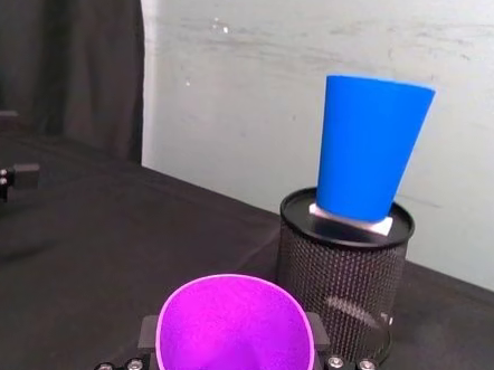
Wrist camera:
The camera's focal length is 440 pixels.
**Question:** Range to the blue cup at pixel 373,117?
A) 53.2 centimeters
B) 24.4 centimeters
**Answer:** B

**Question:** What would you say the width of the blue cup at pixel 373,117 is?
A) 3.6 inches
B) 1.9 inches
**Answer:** B

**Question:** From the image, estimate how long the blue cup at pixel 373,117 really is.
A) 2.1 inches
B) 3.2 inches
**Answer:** B

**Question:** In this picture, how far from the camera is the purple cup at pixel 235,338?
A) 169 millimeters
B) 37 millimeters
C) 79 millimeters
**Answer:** A

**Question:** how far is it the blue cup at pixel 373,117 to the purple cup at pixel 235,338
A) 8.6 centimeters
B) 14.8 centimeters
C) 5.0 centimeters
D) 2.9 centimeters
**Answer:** B

